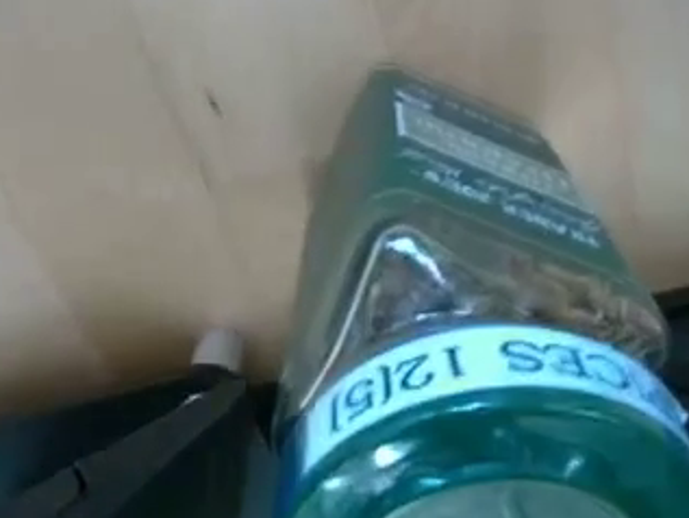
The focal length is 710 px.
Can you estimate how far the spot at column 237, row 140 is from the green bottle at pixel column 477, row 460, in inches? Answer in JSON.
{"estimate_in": 4.3}
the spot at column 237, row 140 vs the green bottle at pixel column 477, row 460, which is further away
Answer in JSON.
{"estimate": "spot at column 237, row 140"}
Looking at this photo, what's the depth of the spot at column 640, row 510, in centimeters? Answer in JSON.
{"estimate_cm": 6.9}
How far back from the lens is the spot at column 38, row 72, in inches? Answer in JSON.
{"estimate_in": 6.0}
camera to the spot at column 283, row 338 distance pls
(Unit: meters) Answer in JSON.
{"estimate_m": 0.185}
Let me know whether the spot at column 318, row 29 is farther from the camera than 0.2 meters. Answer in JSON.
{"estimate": false}
